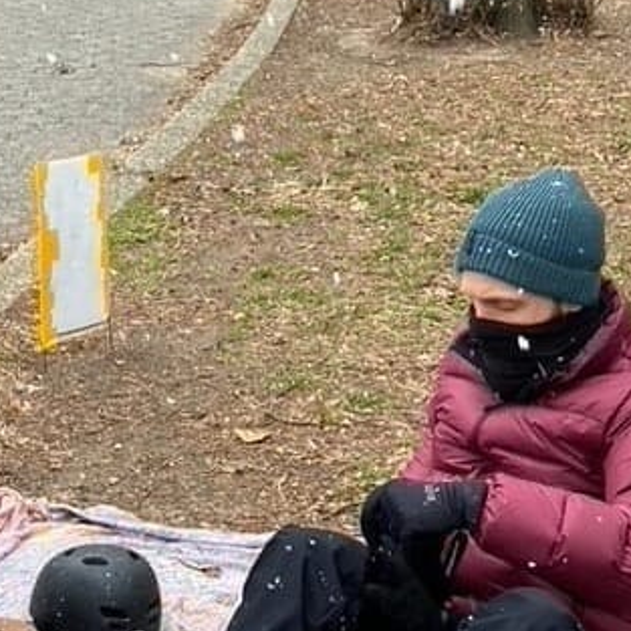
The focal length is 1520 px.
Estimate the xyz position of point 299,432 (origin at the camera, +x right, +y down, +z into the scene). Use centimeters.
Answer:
(-5, 38, 500)

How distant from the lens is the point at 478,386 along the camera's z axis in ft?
9.83

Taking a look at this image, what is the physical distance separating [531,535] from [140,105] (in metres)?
7.89

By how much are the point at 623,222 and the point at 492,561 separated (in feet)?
15.8

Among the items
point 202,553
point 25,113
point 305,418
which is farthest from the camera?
point 25,113

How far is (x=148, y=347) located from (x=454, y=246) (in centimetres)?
181

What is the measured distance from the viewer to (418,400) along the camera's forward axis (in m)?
5.27

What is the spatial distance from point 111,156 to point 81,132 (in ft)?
2.77

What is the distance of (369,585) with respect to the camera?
276 centimetres

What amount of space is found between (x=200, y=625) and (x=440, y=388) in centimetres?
115

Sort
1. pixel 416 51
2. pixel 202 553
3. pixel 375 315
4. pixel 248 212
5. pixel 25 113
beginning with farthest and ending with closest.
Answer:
pixel 416 51, pixel 25 113, pixel 248 212, pixel 375 315, pixel 202 553

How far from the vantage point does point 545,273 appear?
111 inches

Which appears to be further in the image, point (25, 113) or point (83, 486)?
point (25, 113)

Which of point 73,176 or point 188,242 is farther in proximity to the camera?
point 188,242

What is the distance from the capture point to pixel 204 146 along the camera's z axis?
876cm

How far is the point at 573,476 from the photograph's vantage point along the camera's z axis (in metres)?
2.88

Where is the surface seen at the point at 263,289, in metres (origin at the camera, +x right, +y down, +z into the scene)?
(-0.22, -0.11, 6.40)

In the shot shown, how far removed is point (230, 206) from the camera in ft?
24.9

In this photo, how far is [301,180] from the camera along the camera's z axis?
319 inches

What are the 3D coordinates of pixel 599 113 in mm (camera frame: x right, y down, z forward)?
(1701, -1202, 9683)

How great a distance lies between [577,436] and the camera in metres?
2.86

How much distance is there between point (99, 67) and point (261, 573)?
916cm

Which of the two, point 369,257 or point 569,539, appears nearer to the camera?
point 569,539
